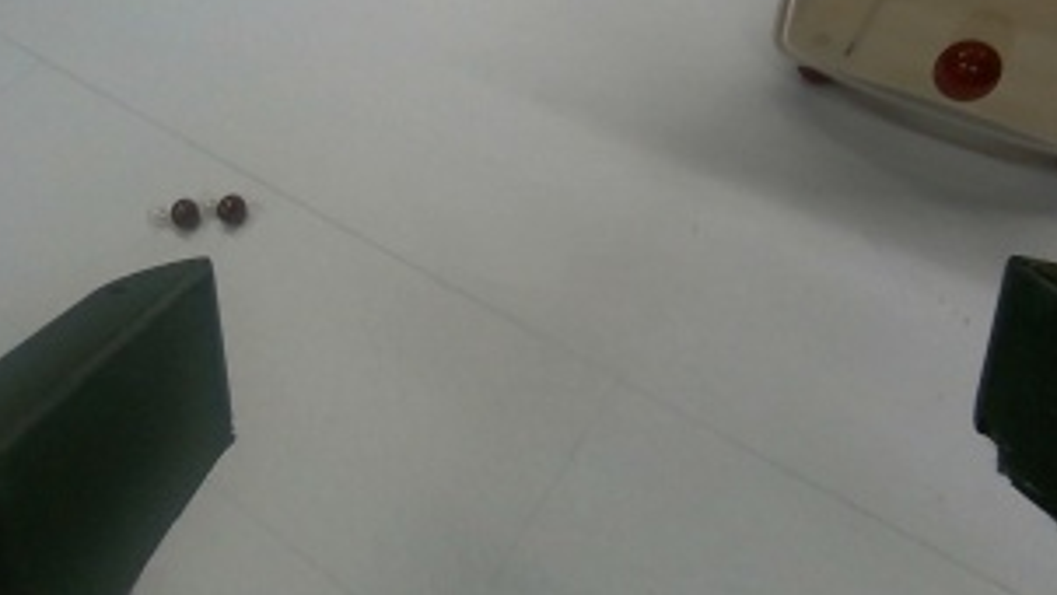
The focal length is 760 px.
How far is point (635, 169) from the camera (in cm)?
27.8
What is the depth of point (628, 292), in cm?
25.0
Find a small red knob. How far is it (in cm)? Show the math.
Location: (967, 68)
Opposite edges: (967, 40), (967, 99)
Apparent size = 99 - 40 = 59 px
True size ≈ 1.7 cm
Distance from the camera = focal length * true size / apparent size = 760 * 1.7 / 59 = 21.9 cm
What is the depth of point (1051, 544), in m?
0.197
